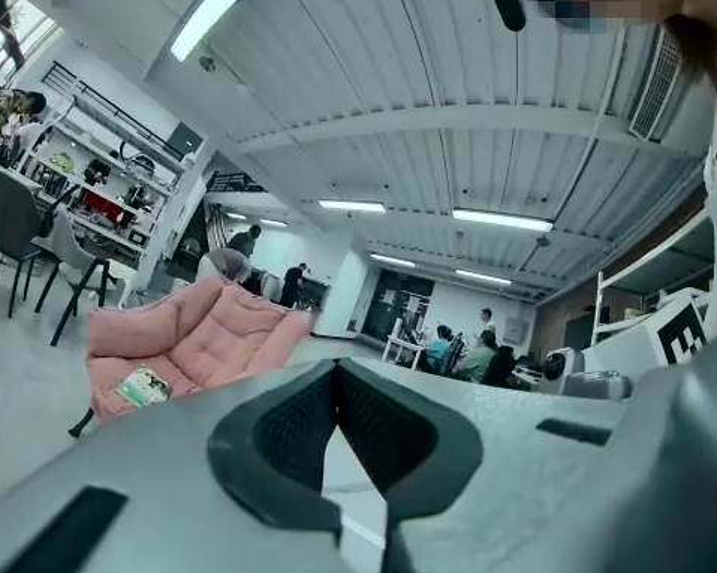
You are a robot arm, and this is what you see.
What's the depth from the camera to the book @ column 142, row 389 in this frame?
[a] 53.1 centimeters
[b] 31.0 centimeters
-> a
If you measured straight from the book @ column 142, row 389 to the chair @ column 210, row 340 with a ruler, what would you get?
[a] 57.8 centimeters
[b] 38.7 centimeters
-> b
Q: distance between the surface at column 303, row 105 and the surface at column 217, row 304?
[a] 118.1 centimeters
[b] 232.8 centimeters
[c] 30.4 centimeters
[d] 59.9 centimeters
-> b
